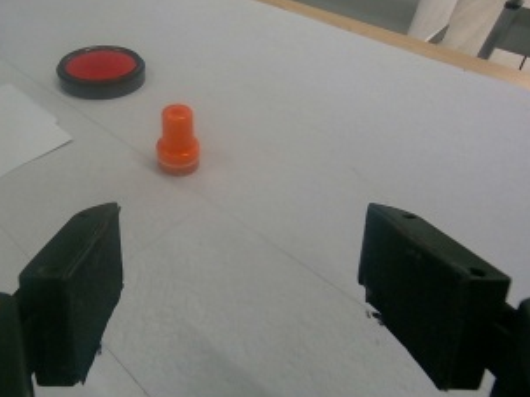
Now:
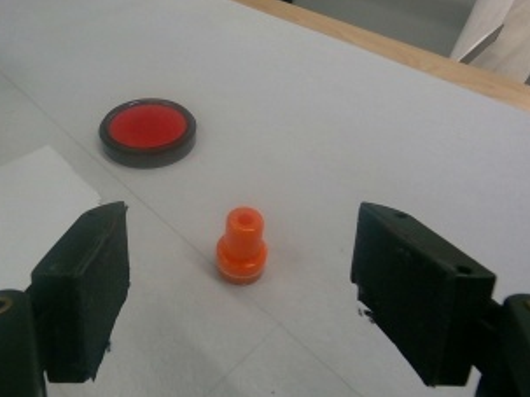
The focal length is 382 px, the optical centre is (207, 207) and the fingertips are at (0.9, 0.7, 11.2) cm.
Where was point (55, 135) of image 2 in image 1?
[15, 77]
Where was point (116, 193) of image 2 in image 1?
[72, 117]
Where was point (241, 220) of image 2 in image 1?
[173, 112]
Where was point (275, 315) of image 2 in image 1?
[208, 196]
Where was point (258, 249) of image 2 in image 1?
[190, 141]
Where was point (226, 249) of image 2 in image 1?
[163, 143]
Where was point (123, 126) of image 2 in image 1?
[77, 65]
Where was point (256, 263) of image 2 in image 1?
[189, 153]
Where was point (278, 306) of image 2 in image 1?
[210, 190]
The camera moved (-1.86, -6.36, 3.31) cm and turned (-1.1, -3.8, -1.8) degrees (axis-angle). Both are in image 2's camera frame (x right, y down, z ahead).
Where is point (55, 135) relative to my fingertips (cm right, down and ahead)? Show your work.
Match in image 1: (15, 77)
Lens distortion: small
Corrected for the turn = (15, 77) rotated by (1.1, 3.8, 1.8) degrees = (49, 67)
Disparity in y = 67 − 135 = -68 px
Pixels from centre = 67 − 207 = -140 px
Depth = (focal length × move down − pixels from centre × move ahead) ÷ disparity = (382 × (-6.36) − (-140) × 3.31) ÷ (-68) = (-2429.52 − (-463.4)) ÷ (-68) = -1966.12 ÷ (-68) = 28.9 cm
Right of the camera ≈ -11.7 cm
Down from the camera ≈ -5.5 cm
Offset = (right, down, depth) − fingertips = (-11.7, -5.5, 28.9) − (0.9, 0.7, 11.2) = (-12.6, -6.2, 17.7) cm
Between the fingers? no
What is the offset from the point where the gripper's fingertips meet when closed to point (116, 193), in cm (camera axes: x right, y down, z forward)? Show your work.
Match in image 1: (72, 117)
Lens distortion: small
Corrected for the turn = (72, 117) rotated by (1.1, 3.8, 1.8) degrees = (102, 107)
Disparity in y = 107 − 193 = -86 px
Pixels from centre = 107 − 207 = -100 px
Depth = (focal length × move down − pixels from centre × move ahead) ÷ disparity = (382 × (-6.36) − (-100) × 3.31) ÷ (-86) = (-2429.52 − (-331)) ÷ (-86) = -2098.52 ÷ (-86) = 24.4 cm
Right of the camera = (x − centre x) × depth ÷ focal length = (116 − 207) × 24.4 ÷ 382 = -5.8 cm
Down from the camera = (y − centre y) × depth ÷ focal length = (193 − 207) × 24.4 ÷ 382 = -0.9 cm
Offset = (right, down, depth) − fingertips = (-5.8, -0.9, 24.4) − (0.9, 0.7, 11.2) = (-6.7, -1.6, 13.2) cm
Between the fingers? no
